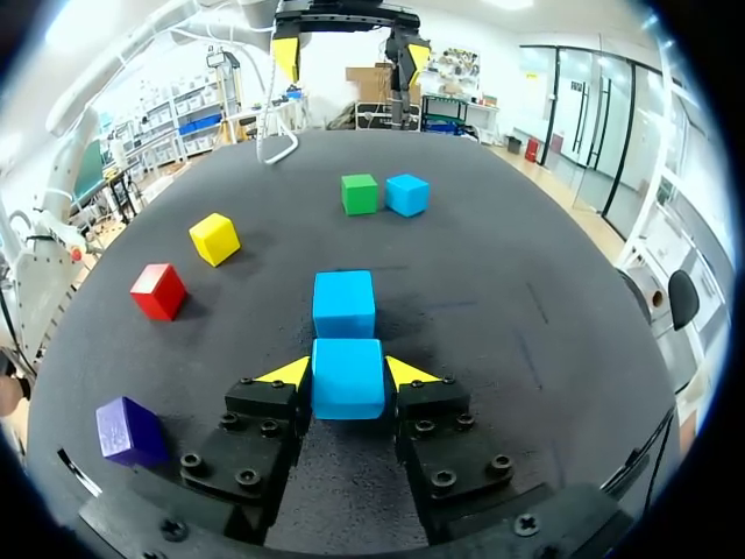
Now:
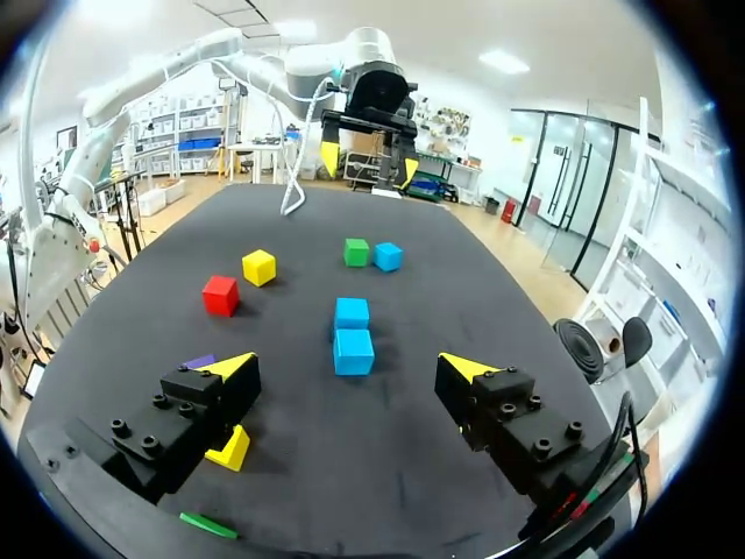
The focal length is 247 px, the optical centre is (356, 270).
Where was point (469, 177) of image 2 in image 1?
[487, 117]
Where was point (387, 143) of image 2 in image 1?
[395, 88]
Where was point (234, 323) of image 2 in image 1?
[174, 331]
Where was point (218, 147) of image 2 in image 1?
[220, 122]
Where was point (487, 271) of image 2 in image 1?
[541, 210]
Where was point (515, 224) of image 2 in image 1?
[539, 163]
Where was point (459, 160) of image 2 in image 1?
[473, 99]
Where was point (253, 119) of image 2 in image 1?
[248, 86]
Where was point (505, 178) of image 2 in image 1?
[524, 117]
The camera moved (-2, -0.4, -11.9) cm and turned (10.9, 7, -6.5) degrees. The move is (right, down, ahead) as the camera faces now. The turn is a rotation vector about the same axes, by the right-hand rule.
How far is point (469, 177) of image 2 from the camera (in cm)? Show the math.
Match in image 1: (487, 117)
Lens distortion: too large to triangulate
Estimated depth ≈ 420.1 cm
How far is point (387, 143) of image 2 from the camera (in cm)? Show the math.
Match in image 1: (395, 88)
Lens distortion: too large to triangulate
Estimated depth ≈ 232.9 cm
